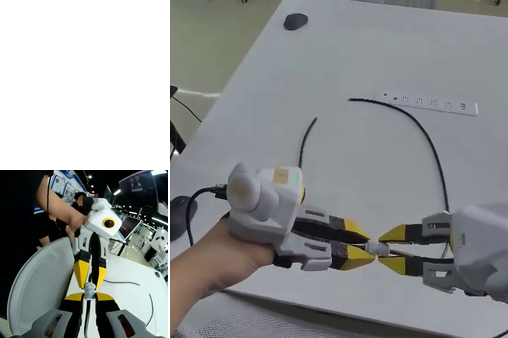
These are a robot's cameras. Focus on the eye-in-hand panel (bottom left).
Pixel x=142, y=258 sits 2676 mm from the camera.
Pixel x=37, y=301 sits 162 mm from the camera.
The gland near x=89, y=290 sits 110 mm from the camera.
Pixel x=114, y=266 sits 494 mm from the camera.
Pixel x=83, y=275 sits 125 mm from the camera.
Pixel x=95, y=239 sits 173 mm from the camera.
